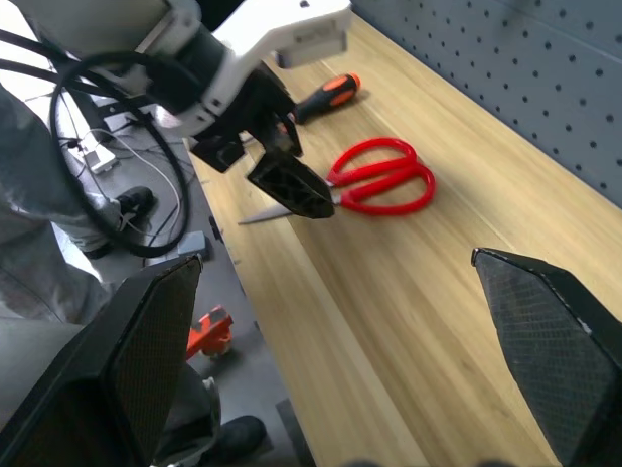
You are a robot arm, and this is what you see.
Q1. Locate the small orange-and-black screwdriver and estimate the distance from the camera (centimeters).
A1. <323, 98>, 40.3 cm

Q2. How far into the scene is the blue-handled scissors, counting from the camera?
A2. Not in view

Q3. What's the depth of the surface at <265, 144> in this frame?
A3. 24.9 cm

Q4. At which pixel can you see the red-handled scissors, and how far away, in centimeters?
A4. <381, 186>, 33.5 cm

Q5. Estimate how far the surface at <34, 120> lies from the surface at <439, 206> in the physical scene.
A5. 89.6 cm

